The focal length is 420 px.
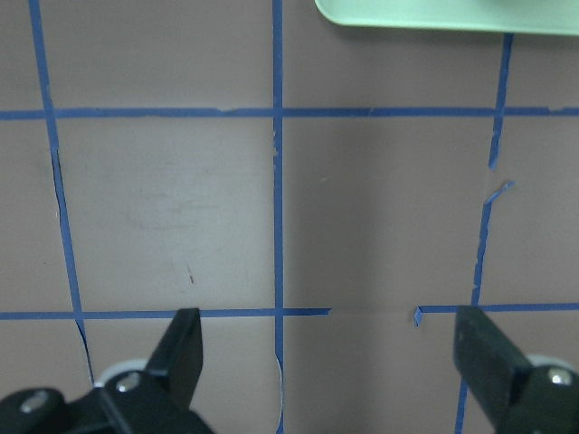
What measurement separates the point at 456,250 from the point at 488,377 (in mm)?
402

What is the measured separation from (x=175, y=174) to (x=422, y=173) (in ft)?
0.894

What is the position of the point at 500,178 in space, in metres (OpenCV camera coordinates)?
(0.230, -0.042, 0.477)

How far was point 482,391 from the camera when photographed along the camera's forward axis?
12.2cm

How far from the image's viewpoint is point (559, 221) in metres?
0.493

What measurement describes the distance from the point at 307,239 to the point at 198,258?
0.127 metres

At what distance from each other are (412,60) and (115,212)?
14.17 inches

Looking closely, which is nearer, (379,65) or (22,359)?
(379,65)

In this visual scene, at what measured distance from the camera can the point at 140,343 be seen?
1.689 feet

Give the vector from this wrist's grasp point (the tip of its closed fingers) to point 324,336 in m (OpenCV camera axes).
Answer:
(0.022, 0.111, 0.362)

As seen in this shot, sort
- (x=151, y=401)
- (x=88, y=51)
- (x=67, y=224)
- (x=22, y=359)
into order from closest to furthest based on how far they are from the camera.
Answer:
(x=151, y=401) < (x=88, y=51) < (x=67, y=224) < (x=22, y=359)

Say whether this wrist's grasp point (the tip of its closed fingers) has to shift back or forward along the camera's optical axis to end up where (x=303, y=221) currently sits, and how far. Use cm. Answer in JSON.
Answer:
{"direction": "forward", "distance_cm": 32.2}

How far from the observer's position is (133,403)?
3.61 inches

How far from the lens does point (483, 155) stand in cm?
46.9

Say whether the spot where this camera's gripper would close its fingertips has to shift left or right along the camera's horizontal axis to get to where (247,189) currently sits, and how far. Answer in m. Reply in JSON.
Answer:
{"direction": "left", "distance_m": 0.066}

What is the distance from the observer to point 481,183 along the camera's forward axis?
18.78 inches

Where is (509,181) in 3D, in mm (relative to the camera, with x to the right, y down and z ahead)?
(240, -39, 478)

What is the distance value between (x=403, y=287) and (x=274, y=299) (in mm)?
156

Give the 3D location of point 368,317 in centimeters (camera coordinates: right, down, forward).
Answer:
(8.8, 12.5, 51.6)

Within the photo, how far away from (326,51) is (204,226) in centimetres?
22.9

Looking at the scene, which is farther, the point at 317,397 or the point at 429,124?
the point at 317,397

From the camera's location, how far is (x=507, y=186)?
478 millimetres

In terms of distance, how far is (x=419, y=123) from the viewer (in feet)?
1.499

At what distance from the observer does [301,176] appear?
0.467 metres

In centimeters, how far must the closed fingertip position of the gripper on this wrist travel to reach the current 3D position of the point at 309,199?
32.0

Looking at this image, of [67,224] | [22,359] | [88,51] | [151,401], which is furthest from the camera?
[22,359]

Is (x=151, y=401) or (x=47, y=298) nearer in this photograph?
(x=151, y=401)
